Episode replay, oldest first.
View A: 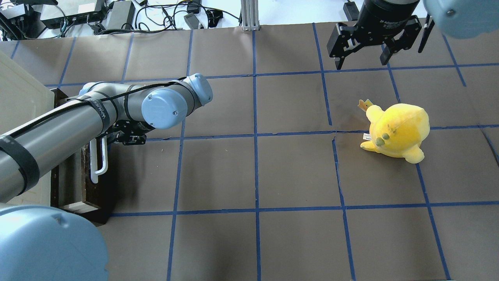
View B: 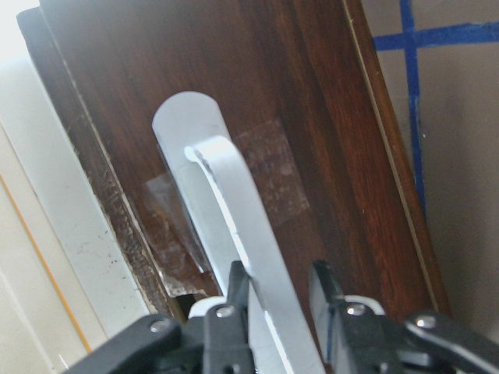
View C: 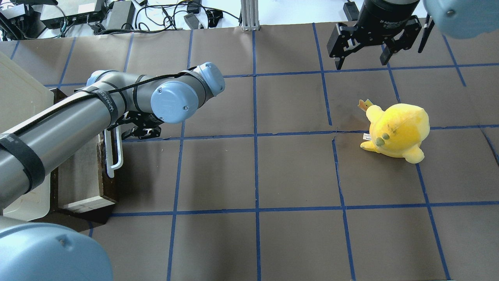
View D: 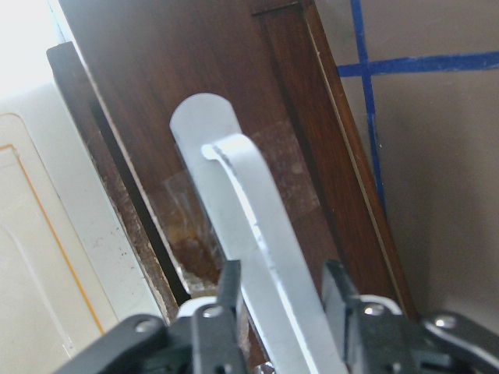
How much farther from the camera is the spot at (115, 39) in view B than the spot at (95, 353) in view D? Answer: 10.9cm.
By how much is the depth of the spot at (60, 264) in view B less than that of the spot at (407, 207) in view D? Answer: 9.3cm.
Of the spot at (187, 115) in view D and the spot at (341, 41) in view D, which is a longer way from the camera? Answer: The spot at (341, 41) in view D.
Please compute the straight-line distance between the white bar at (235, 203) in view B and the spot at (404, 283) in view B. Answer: Approximately 19.4cm.
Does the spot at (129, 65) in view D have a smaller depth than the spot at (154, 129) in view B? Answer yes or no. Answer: Yes.
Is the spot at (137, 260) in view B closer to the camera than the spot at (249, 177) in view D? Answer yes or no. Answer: No.
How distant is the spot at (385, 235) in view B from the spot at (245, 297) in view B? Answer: Approximately 17.2cm.
